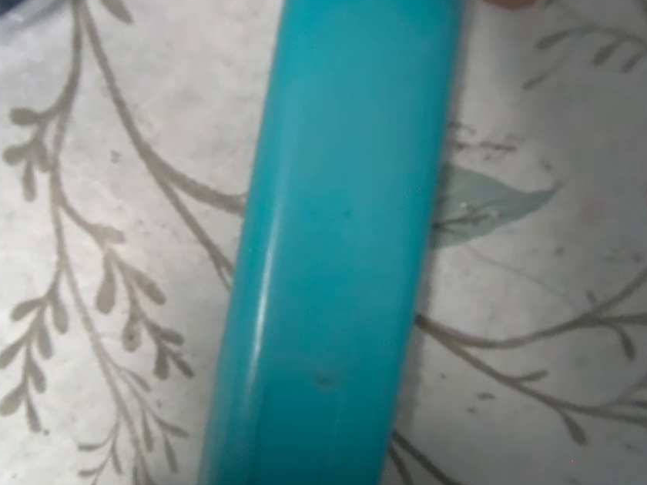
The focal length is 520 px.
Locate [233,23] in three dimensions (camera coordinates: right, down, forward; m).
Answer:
(-0.013, -0.029, 0.074)

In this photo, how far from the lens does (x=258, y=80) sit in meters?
0.08

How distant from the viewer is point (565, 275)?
3.31 inches

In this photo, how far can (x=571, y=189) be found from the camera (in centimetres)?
8.1

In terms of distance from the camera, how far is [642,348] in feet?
0.29

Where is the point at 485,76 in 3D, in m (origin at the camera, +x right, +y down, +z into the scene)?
(0.023, -0.022, 0.077)

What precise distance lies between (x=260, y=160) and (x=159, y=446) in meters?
0.05

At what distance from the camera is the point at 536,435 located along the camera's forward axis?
91mm

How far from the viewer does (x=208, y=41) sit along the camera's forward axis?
0.07 m

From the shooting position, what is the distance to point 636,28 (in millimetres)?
76

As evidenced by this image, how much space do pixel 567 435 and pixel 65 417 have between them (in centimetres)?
8.7

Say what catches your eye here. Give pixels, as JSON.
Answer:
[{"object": "teal tool handle", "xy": [335, 251]}]

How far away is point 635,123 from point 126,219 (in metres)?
0.08

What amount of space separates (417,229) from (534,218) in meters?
0.02

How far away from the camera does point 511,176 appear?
80 millimetres
